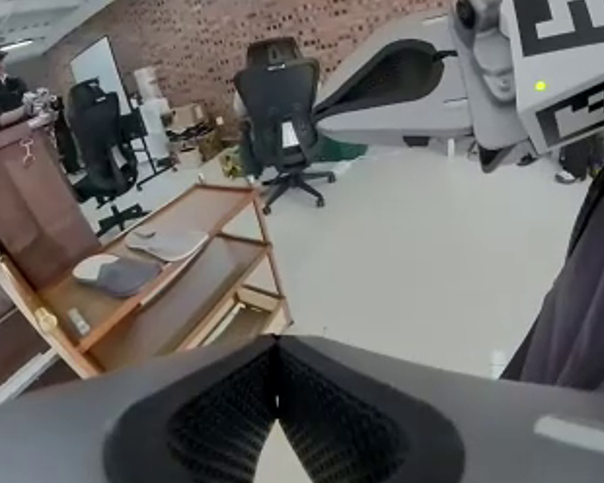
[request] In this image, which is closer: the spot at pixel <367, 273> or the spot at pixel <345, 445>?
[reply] The spot at pixel <345, 445>.
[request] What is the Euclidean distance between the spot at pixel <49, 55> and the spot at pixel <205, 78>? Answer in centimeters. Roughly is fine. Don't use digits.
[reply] Four hundred three centimetres.
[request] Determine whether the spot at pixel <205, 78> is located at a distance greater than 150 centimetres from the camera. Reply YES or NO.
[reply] YES.
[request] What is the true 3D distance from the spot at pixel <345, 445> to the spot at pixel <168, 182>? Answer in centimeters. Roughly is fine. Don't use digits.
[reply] Three hundred thirty-eight centimetres.
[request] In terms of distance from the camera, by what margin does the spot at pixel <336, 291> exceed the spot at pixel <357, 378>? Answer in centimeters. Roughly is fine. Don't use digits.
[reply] One hundred thirty-two centimetres.
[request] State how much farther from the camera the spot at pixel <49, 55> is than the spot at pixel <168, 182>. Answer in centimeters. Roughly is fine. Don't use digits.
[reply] Eighty centimetres.
